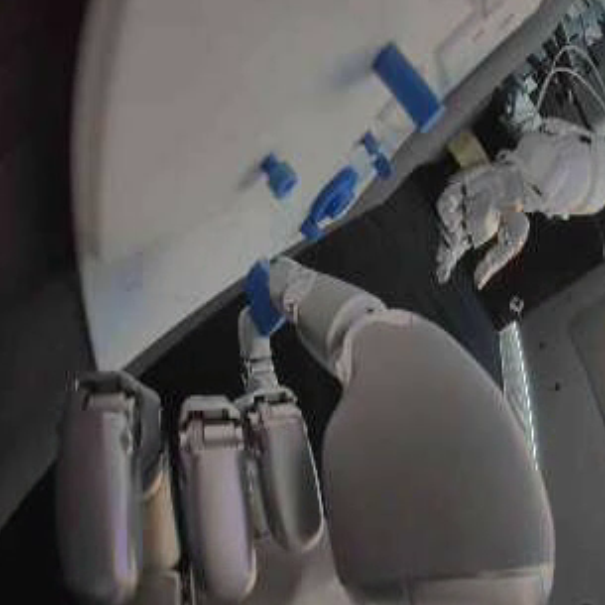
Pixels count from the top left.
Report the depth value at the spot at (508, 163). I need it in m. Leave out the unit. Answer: 0.266
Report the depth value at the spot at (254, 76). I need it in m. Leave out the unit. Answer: 0.077
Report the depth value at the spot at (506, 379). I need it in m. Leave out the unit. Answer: 1.832
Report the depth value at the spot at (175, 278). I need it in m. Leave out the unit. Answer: 0.155
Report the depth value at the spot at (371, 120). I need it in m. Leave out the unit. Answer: 0.194
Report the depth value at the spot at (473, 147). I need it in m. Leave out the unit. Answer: 1.513
